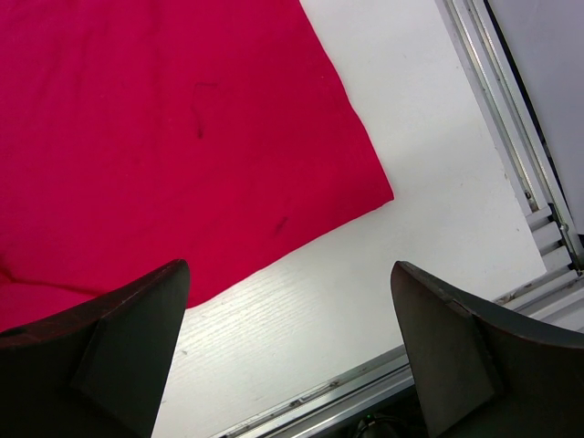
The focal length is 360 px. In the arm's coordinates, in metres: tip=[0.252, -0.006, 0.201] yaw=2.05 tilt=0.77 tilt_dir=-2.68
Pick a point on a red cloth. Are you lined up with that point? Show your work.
Red cloth: pixel (189, 130)
Going straight down, the gripper lands at: (282, 216)
Error right in the image ≈ -0.087 m
Error up in the image ≈ 0.081 m
Image right, in the arm's axes = (cos(yaw), sin(yaw)) = (cos(2.05), sin(2.05)) = (-0.461, 0.887)
Image up, in the arm's axes = (-sin(yaw), cos(yaw)) = (-0.887, -0.461)
Move = error right * image right + error up * image up = -0.087 * (-0.461, 0.887) + 0.081 * (-0.887, -0.461) = (-0.032, -0.115) m
Target = tip + move = (0.252, -0.006) + (-0.032, -0.115) = (0.220, -0.121) m
Length of the move = sqrt((-0.032)^2 + (-0.115)^2) = 0.119 m
Lined up (within 0.02 m)? 0.119 >= 0.02, so no
